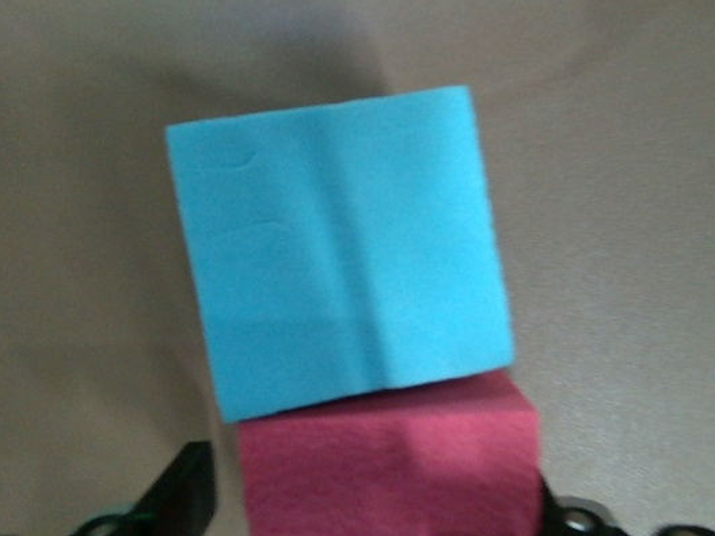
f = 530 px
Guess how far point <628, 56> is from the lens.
Approx. 6.2 inches.
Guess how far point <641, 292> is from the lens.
Approx. 6.3 inches.
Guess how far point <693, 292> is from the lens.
Approx. 6.3 inches.
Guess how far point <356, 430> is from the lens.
Approx. 4.1 inches.
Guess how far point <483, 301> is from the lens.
Approx. 4.1 inches.
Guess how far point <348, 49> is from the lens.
Approx. 6.4 inches.
